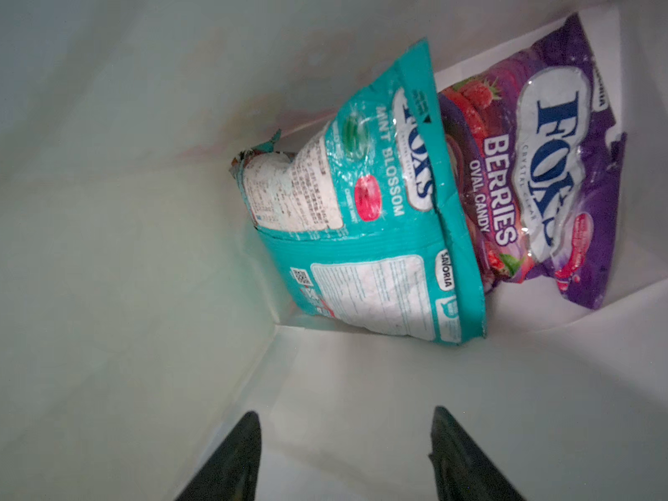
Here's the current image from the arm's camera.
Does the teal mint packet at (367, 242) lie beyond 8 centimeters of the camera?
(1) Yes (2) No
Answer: 1
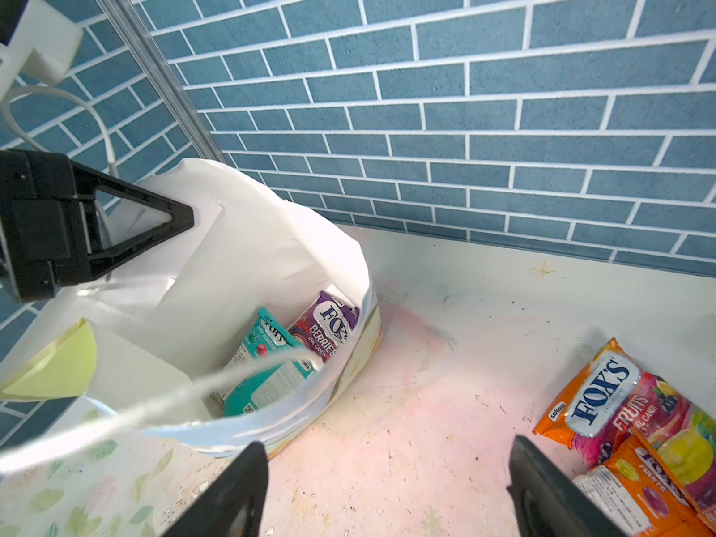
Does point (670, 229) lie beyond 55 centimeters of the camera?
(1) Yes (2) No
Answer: 2
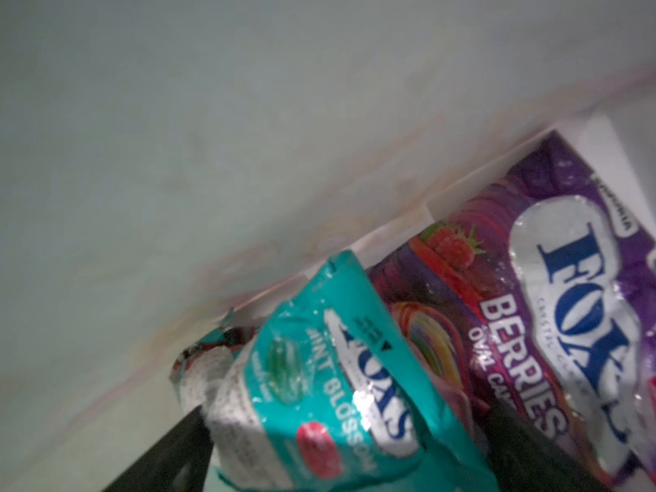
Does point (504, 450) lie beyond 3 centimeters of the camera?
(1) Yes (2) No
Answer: 1
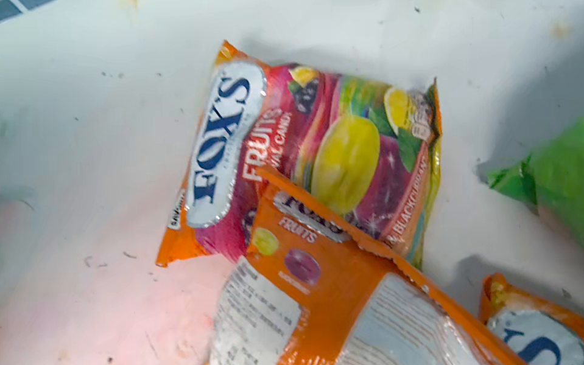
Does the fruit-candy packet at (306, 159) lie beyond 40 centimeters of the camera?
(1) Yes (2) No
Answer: 2
